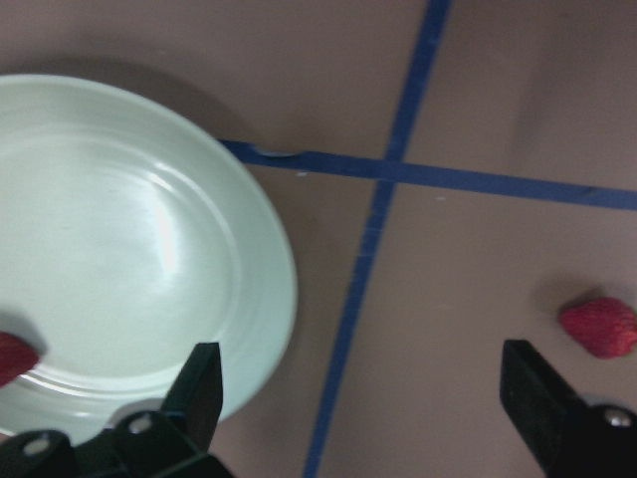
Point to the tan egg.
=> I can't tell, because I don't see any tan egg.
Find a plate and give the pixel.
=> [130, 249]
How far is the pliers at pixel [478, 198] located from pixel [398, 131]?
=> I can't see the pliers here.
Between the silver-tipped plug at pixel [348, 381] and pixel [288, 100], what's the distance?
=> There isn't a silver-tipped plug in this view.
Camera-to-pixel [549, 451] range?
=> 11.0 cm
